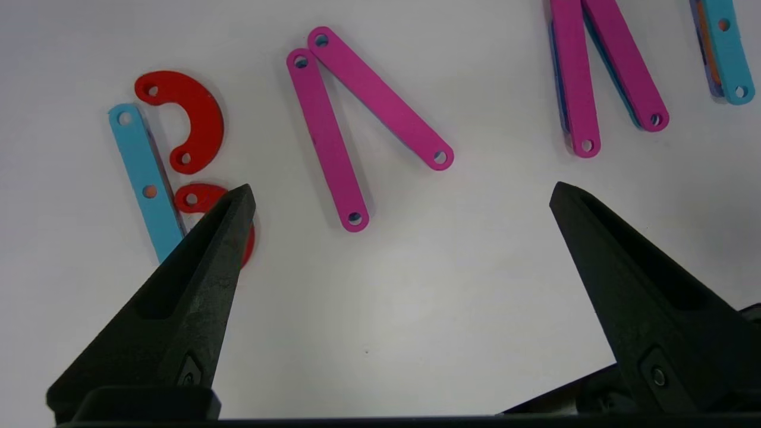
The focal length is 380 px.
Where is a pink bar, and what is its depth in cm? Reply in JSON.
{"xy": [305, 76], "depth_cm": 26.2}
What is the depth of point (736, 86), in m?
0.279
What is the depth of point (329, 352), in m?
0.279
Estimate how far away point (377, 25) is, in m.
0.273
